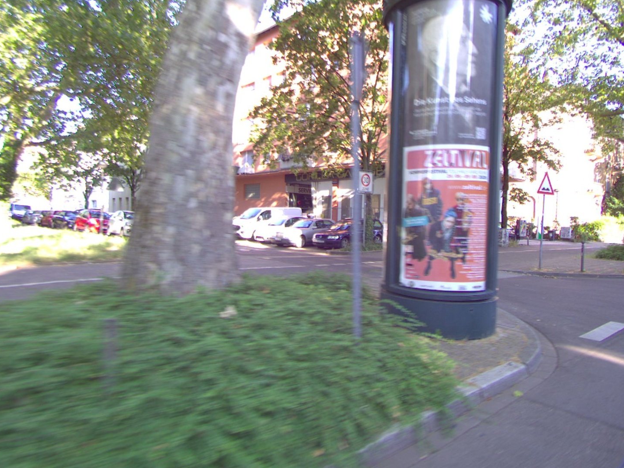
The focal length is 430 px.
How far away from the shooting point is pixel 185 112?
417 centimetres

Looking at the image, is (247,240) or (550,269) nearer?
(550,269)

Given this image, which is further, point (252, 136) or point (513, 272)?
point (252, 136)

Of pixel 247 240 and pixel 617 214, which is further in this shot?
pixel 617 214

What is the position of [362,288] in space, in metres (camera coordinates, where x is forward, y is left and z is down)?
(7.34, -0.87, 0.90)

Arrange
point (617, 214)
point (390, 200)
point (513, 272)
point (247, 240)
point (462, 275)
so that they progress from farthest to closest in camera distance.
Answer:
point (617, 214) → point (247, 240) → point (513, 272) → point (390, 200) → point (462, 275)

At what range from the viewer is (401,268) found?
5.48m

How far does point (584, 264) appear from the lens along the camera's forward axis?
14538mm

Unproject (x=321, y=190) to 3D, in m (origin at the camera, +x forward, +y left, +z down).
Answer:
(30.74, -0.69, -3.01)

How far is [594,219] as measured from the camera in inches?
1540

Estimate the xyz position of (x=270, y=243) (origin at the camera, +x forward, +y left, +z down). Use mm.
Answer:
(22913, 2212, 471)

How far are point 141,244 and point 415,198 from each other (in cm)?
319

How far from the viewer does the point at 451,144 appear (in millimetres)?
5168

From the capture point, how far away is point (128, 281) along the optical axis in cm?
412

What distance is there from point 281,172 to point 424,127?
2858cm

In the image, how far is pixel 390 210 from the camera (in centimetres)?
558

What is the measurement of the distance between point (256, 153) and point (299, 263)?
833cm

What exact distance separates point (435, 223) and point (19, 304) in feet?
15.7

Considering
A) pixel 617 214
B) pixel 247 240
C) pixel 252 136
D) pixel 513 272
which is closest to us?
pixel 513 272

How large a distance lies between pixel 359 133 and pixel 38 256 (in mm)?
10183

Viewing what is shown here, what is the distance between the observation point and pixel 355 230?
3551mm

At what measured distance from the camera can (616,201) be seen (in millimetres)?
48022

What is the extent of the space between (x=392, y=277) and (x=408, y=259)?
32 centimetres
